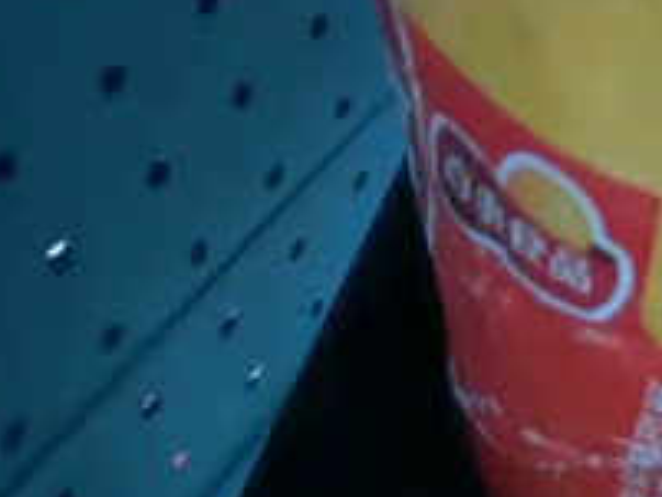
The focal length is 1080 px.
> If I'm looking through this camera, how far away is the point at (169, 258)?
[A] 22.9 centimeters [B] 32.8 centimeters [C] 15.9 centimeters
[A] 22.9 centimeters
> Work out how far the point at (248, 399) is from the camera's viewpoint.
[A] 13.5 centimeters [B] 27.0 centimeters [C] 53.8 centimeters
[B] 27.0 centimeters
> Tell me: the point at (90, 136) or the point at (363, 41), which is nearer the camera?
[A] the point at (363, 41) [B] the point at (90, 136)
[B] the point at (90, 136)
> Give me the range from the camera to the point at (163, 232).
[A] 15.5 centimeters [B] 32.6 centimeters [C] 22.5 centimeters
[C] 22.5 centimeters
> The point at (159, 212) — depth?
[A] 22.2 centimeters [B] 12.5 centimeters
[A] 22.2 centimeters
